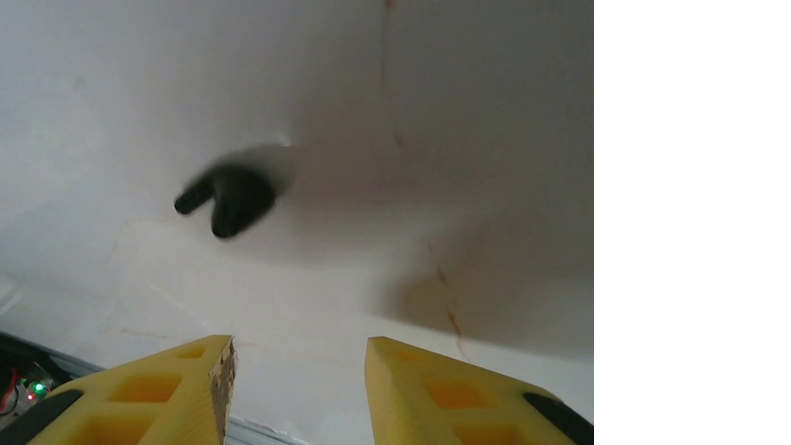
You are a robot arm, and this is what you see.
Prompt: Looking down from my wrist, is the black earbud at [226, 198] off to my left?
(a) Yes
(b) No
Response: (a) Yes

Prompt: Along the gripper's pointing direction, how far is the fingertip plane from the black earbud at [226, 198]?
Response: 0.6 centimetres

